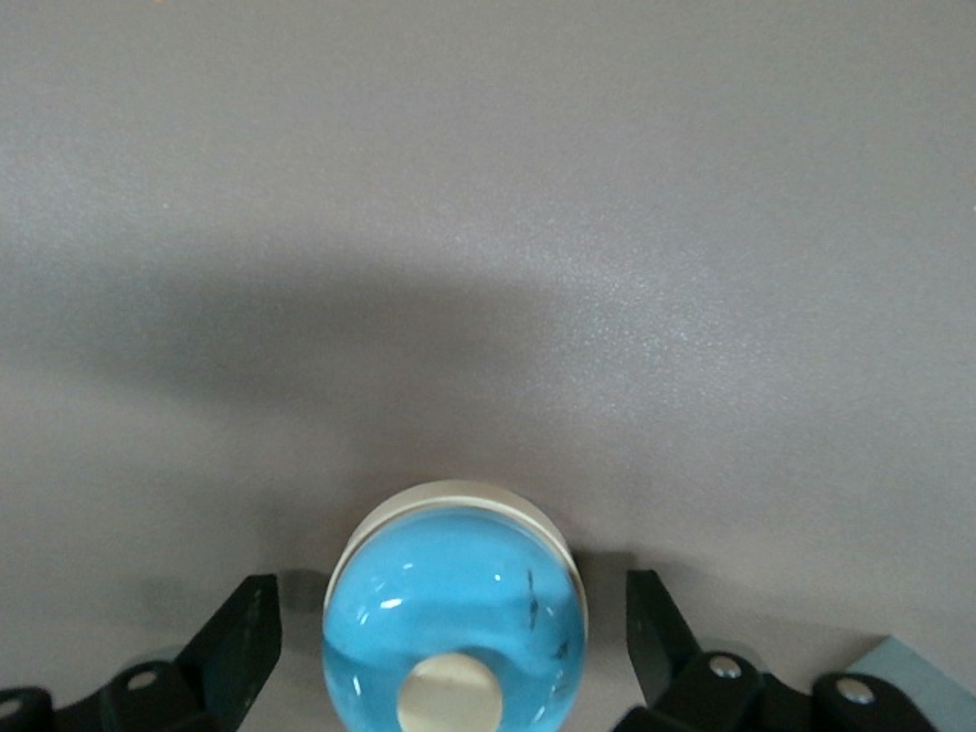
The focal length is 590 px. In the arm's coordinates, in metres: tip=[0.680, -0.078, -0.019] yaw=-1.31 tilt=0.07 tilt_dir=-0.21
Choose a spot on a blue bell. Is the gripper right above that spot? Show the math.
Blue bell: at (455, 622)
Going straight down, the gripper lands at: (452, 583)
Error right in the picture ≈ 0.002 m
Error up in the picture ≈ 0.012 m, ignoring height (the point only appears below the landing spot because of the viewpoint)
Picture right, in the arm's axes = (cos(yaw), sin(yaw)) = (cos(-1.31), sin(-1.31)) = (0.258, -0.966)
Picture up, in the arm's axes = (-sin(yaw), cos(yaw)) = (0.966, 0.258)
Move = error right × picture right + error up × picture up = 0.002 × (0.258, -0.966) + 0.012 × (0.966, 0.258) = (0.012, 0.001) m
Goal = tip + move = (0.680, -0.078) + (0.012, 0.001) = (0.692, -0.077) m
Distance to move = √(0.012² + 0.001²) = 0.012 m
Lined up (within 0.02 m)? 0.012 < 0.02, so yes
